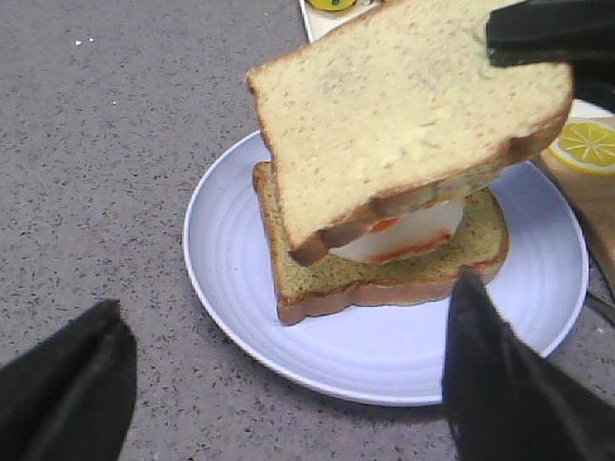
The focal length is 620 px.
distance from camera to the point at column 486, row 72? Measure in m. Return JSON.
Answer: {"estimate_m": 0.277}
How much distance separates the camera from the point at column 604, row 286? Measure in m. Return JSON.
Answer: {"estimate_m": 0.363}
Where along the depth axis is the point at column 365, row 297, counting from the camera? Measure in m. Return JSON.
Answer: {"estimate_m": 0.343}
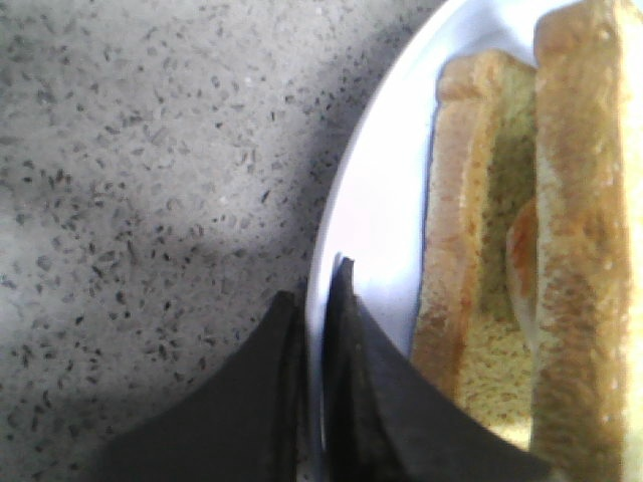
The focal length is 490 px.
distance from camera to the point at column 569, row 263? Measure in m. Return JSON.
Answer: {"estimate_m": 0.105}
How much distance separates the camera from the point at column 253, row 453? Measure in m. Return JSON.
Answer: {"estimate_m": 0.058}
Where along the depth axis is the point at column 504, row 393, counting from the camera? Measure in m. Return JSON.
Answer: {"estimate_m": 0.139}
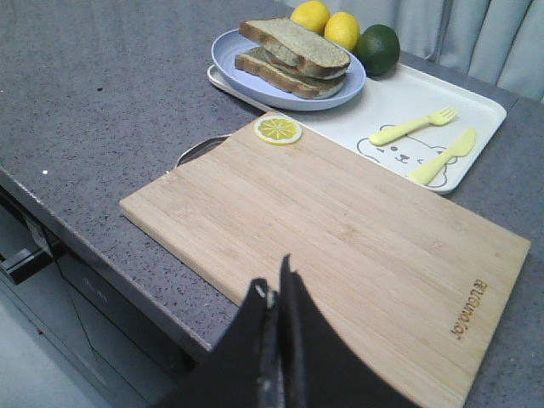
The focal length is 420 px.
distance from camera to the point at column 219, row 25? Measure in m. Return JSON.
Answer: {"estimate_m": 0.757}
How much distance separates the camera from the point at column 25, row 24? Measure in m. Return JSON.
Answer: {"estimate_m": 0.671}
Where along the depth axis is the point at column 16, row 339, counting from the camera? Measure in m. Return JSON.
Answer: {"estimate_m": 1.121}
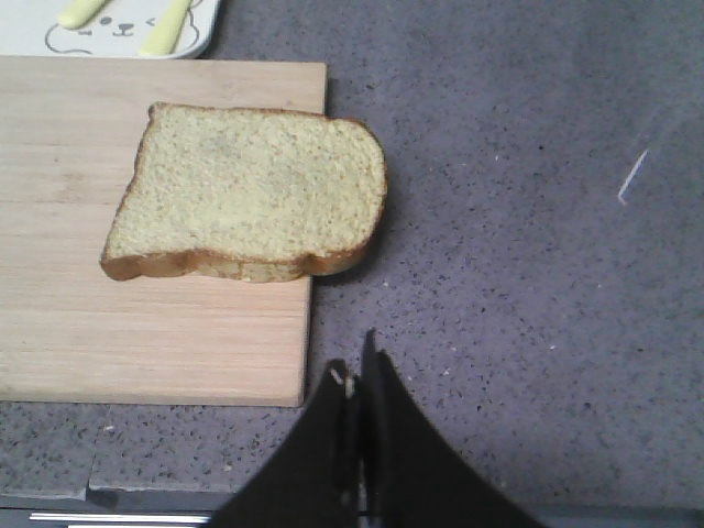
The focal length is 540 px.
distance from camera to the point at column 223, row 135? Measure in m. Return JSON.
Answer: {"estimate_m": 0.319}
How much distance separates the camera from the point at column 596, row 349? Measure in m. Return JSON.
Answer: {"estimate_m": 0.281}
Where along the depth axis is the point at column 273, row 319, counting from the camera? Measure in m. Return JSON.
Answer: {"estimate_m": 0.272}
